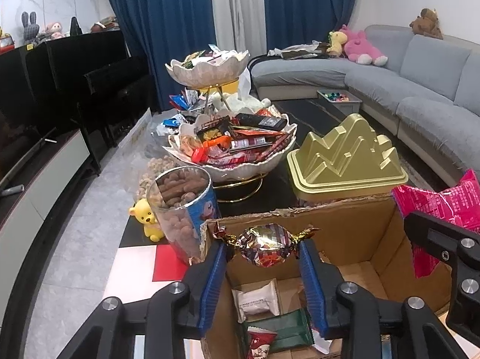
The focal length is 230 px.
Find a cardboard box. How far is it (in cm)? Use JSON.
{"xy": [372, 228], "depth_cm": 27.2}
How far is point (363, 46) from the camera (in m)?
1.80
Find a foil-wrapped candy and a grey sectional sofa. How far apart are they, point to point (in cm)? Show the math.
Foil-wrapped candy: at (269, 243), depth ≈ 11.1 cm
Grey sectional sofa: at (451, 101), depth ≈ 113.1 cm
Difference across the image ≈ 148.1 cm
Depth difference = 113.1 - 11.1 = 102.0 cm
Distance = √(difference across the image² + depth difference²) = √(148.1² + 102.0²) = 179.8 cm
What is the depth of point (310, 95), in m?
1.76
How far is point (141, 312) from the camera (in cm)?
6.6
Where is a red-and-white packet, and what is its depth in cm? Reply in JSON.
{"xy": [259, 345], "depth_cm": 22.4}
